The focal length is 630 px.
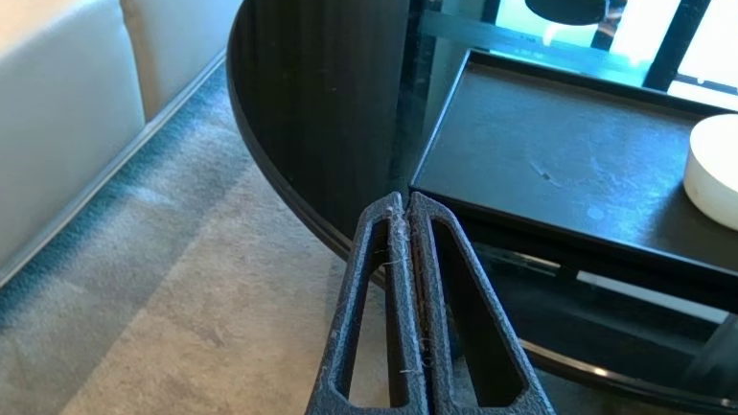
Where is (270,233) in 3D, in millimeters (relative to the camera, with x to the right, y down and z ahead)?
(-174, 47, 1105)

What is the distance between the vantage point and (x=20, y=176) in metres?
0.804

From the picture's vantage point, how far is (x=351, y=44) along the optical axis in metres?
0.722

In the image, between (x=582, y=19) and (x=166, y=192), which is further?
(x=166, y=192)

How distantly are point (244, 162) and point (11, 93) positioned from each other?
526 mm

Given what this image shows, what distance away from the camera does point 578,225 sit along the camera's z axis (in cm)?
52.8

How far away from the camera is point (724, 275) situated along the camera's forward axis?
47.9 centimetres

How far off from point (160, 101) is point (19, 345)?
18.51 inches

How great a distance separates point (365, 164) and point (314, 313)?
1.525 feet

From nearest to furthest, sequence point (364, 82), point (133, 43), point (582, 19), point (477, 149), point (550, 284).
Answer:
point (550, 284)
point (477, 149)
point (364, 82)
point (582, 19)
point (133, 43)

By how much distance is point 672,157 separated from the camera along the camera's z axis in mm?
603

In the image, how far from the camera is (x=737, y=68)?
75.1cm

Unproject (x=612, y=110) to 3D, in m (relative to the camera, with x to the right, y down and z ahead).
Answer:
(0.250, -0.098, 0.654)

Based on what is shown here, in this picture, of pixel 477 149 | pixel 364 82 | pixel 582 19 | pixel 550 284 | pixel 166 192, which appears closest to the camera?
pixel 550 284

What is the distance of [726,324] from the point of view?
46.3 centimetres

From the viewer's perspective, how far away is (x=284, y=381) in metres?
0.889

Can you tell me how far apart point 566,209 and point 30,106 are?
2.163 feet

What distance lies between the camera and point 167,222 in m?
1.112

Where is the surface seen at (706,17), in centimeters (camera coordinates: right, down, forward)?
(44.0, -24.6, 83.9)

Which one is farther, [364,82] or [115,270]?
[115,270]

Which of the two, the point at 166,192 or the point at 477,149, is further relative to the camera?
the point at 166,192

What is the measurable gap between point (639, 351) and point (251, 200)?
837 millimetres

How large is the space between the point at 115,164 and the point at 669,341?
879 millimetres
